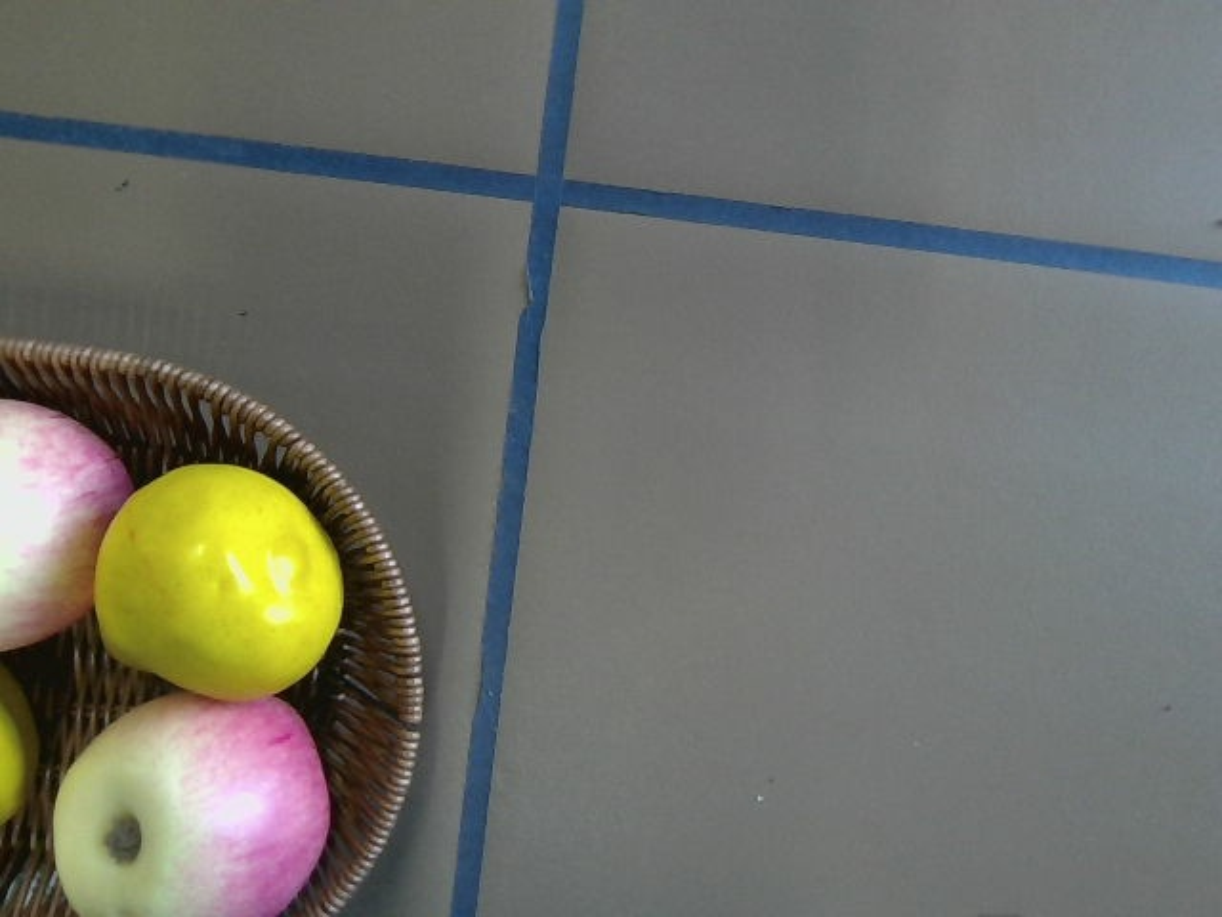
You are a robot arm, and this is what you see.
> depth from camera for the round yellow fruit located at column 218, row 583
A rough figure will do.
27 centimetres
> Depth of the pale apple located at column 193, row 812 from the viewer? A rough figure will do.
27 centimetres
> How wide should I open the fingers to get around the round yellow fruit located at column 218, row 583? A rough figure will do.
7 centimetres
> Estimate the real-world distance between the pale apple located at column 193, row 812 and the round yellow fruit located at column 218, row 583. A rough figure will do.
7 centimetres
